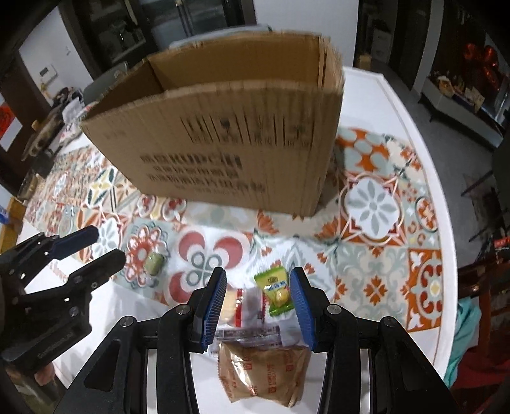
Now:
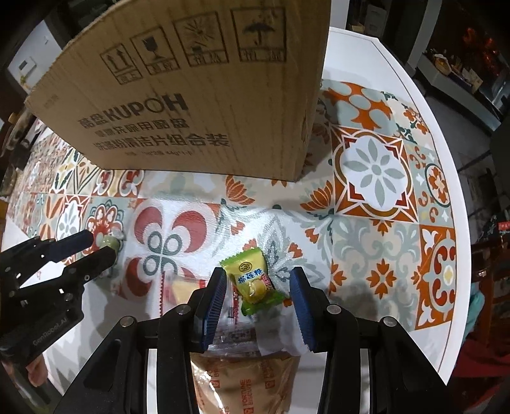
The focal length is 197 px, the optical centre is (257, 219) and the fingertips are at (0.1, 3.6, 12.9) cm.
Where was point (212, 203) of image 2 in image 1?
[247, 231]
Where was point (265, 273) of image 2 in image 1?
[288, 284]
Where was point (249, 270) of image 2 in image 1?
[276, 282]
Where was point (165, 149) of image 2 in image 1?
[213, 188]
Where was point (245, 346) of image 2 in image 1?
[271, 339]
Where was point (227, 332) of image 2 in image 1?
[257, 328]
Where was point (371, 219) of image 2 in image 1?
[367, 245]
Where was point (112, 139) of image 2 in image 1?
[168, 175]
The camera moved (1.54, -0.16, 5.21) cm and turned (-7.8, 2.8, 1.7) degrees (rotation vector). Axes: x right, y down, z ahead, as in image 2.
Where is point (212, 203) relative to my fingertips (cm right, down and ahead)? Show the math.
In image 1: (247, 231)
Lens distortion: small
Without the rotation = (247, 231) rotated by (7.8, -2.8, -1.7) degrees = (237, 205)
Disparity in x = 237 - 212 = 25 px
Pixels from centre = 237 - 257 = -20 px
Depth = (focal length × move right - pixels from centre × move ahead) / disparity = (197 × 1.54 - (-20) × 5.21) / 25 = (303.38 - (-104.2)) / 25 = 407.58 / 25 = 16.3 cm
Right of the camera = (x - centre x) × depth / focal length = (212 - 257) × 16.3 / 197 = -3.7 cm
Down from the camera = (y - centre y) × depth / focal length = (203 - 219) × 16.3 / 197 = -1.3 cm
From the fingertips = (right, down, depth) - fingertips = (-3.7, -1.3, 16.3) - (0.1, 3.6, 12.9) = (-3.8, -4.9, 3.4) cm
Would closing now pinch that exact spot? no
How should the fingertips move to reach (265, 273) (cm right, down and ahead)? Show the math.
In image 1: (288, 284)
Lens distortion: too large to triangulate
Depth by eye ≈ 13.2 cm
Right of the camera = (x - centre x) × depth / focal length = (265 - 257) × 13.2 / 197 = 0.5 cm
Down from the camera = (y - centre y) × depth / focal length = (273 - 219) × 13.2 / 197 = 3.6 cm
From the fingertips = (right, down, depth) - fingertips = (0.5, 3.6, 13.2) - (0.1, 3.6, 12.9) = (0.4, 0.0, 0.3) cm
Would closing now pinch that exact spot? yes
